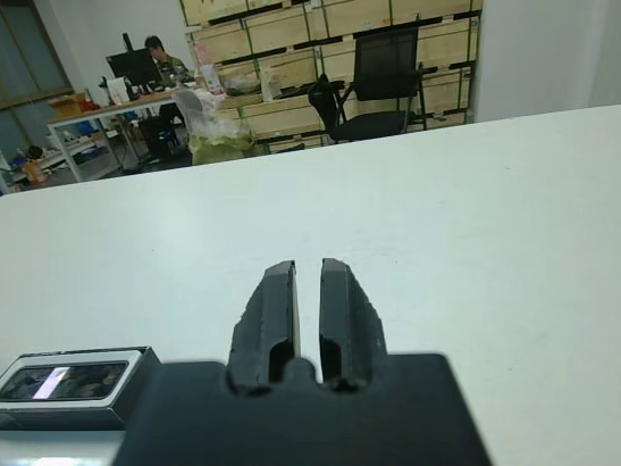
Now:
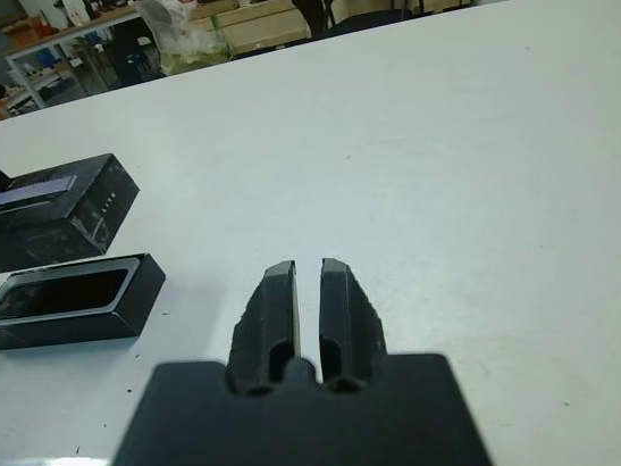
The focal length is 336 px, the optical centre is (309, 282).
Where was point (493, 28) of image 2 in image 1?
[478, 148]
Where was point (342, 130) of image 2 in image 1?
[339, 233]
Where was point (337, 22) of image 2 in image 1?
[348, 119]
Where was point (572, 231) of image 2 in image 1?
[539, 356]
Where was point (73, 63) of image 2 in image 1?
[109, 134]
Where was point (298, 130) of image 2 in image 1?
[300, 229]
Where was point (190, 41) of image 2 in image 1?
[216, 127]
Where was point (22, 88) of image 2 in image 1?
[58, 151]
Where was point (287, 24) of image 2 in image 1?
[304, 118]
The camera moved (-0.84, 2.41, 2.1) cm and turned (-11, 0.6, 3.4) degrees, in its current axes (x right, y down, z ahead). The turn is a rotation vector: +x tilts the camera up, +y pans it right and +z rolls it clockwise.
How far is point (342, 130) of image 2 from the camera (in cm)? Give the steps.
In image 1: (339, 233)
Lens distortion: small
Corrected for the turn = (339, 233) rotated by (11, -0.6, -3.4) degrees = (332, 163)
Shift in y = 163 - 130 = 33 px
Pixels from centre = 163 - 282 = -119 px
Depth = (focal length × move down - pixels from centre × move ahead) / shift = (336 × 2.41 - (-119) × 2.1) / 33 = (809.76 - (-249.9)) / 33 = 1059.66 / 33 = 32.1 cm
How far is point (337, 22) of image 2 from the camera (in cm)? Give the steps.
In image 1: (348, 119)
Lens distortion: small
Corrected for the turn = (348, 119) rotated by (11, -0.6, -3.4) degrees = (336, 28)
Shift in y = 28 - 22 = 6 px, too small to triangulate
Depth ≈ 215.2 cm
